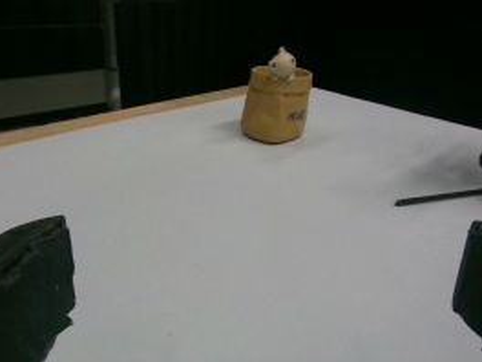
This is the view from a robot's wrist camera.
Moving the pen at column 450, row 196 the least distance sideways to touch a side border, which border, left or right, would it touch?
right
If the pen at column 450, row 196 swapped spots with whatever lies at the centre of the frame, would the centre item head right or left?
right
